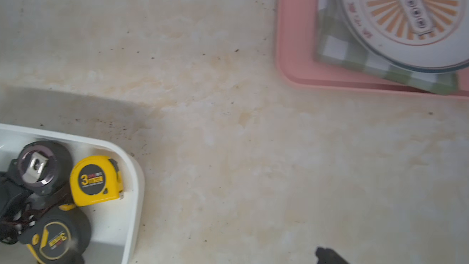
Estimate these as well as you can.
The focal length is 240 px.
[INFO] the black tape measure located at (60,232) lateral offset from the jaws: 6.3in to the left
[INFO] fingers to the black tape measure located at (60,232) forward along the gripper's axis: 4.9in
